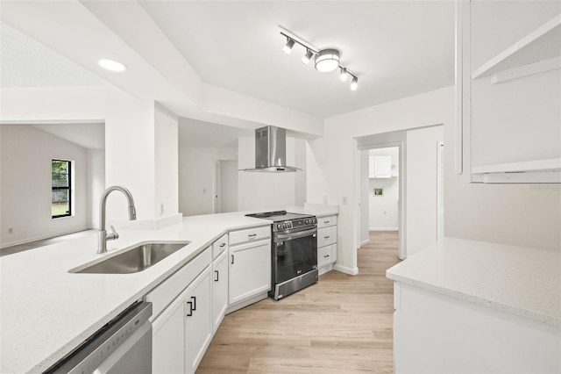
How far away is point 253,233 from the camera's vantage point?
2.44 m

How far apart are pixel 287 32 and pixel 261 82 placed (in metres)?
0.83

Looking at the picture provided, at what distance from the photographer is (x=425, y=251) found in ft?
4.87

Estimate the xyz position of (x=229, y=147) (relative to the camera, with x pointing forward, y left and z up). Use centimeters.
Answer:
(685, 153, 116)

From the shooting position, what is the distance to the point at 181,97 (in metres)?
2.00

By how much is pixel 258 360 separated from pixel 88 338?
135 cm

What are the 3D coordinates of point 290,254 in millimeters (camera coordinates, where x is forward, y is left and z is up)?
(2771, -122, -809)

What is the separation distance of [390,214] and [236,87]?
19.1ft

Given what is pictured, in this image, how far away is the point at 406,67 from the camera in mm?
2072

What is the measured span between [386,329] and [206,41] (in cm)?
280

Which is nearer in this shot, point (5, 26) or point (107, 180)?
point (5, 26)

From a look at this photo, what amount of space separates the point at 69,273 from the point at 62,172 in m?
7.28

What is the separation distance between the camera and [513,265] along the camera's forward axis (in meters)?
1.20

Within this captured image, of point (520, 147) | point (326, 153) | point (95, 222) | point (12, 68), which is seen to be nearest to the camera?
point (520, 147)

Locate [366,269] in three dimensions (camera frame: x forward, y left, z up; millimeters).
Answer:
(3596, -1352, -1297)

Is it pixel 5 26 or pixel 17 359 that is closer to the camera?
pixel 17 359

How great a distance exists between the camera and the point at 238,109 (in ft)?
8.67

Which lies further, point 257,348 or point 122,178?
point 122,178

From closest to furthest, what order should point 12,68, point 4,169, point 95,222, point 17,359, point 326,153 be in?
point 17,359 → point 12,68 → point 326,153 → point 4,169 → point 95,222

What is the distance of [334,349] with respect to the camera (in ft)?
5.99

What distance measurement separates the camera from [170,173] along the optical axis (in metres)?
2.39

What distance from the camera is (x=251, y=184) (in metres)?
5.56

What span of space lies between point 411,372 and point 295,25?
2.02m
